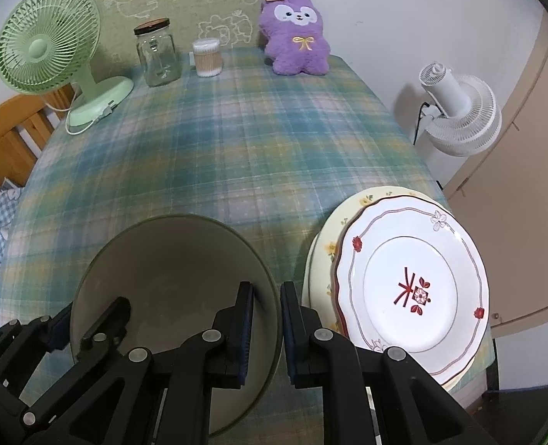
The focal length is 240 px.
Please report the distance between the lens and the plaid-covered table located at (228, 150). Looks like 29.4 centimeters.
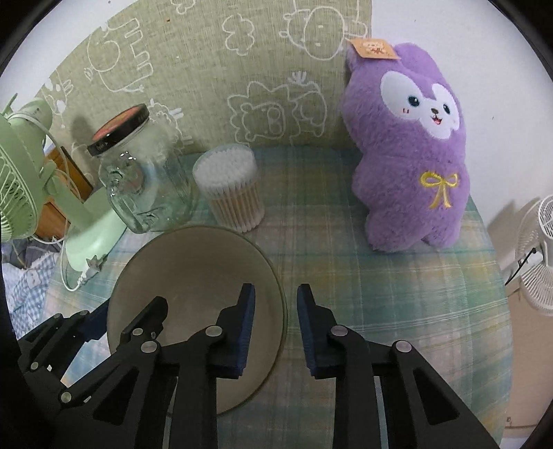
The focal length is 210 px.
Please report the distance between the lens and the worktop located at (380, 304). Looks like 16.1 centimeters.
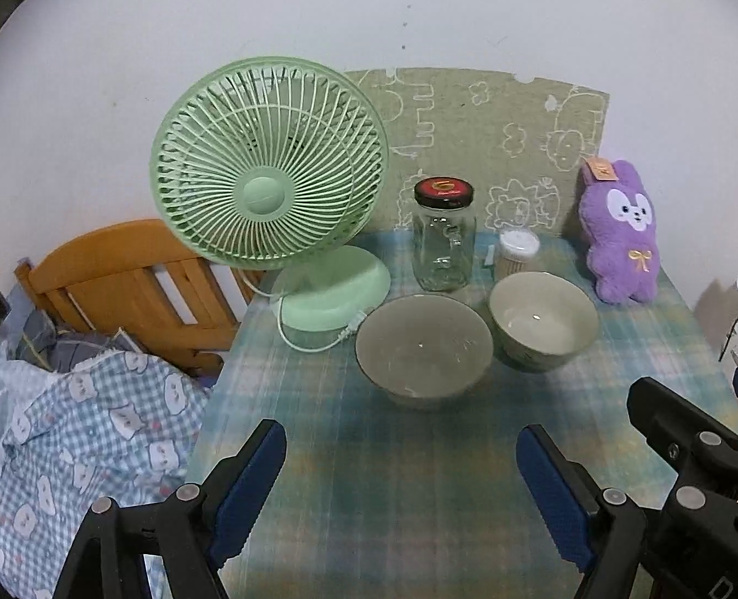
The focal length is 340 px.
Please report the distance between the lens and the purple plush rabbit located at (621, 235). Looks like 36.5 centimeters.
